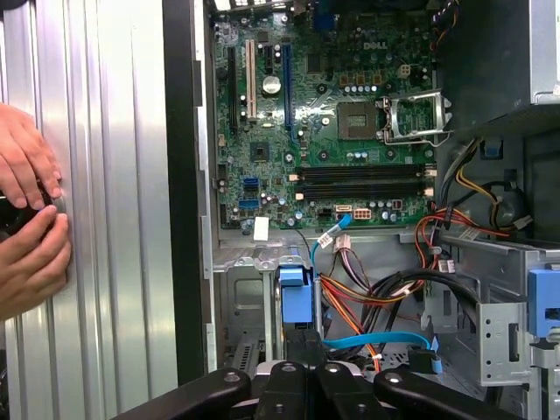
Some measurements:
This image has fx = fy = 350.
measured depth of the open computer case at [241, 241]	405 millimeters
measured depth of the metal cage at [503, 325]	249 millimeters
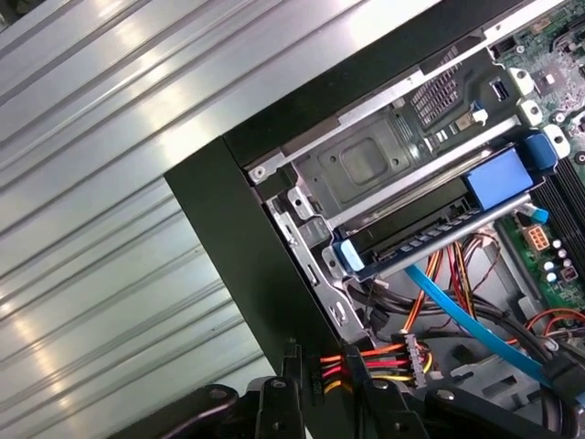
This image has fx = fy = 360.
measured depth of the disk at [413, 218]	187 millimeters
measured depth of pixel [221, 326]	364 millimeters
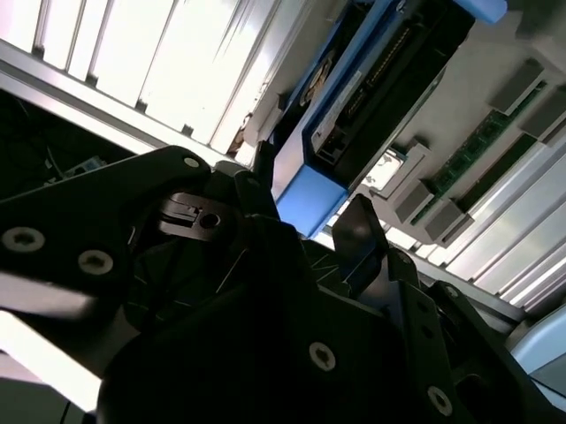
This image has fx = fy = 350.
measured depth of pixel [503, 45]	245 millimeters
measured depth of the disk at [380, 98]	120 millimeters
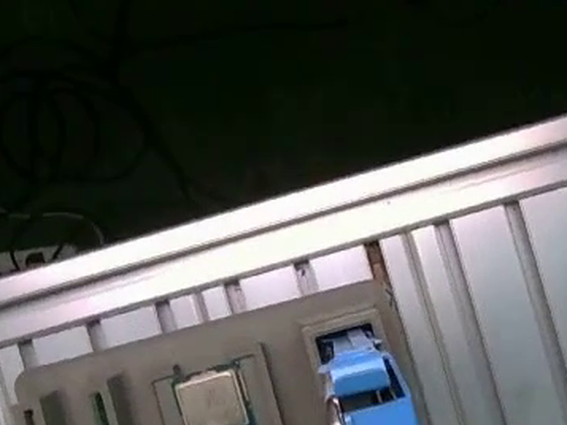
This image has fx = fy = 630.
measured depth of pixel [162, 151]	1219 millimeters
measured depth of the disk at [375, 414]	179 millimeters
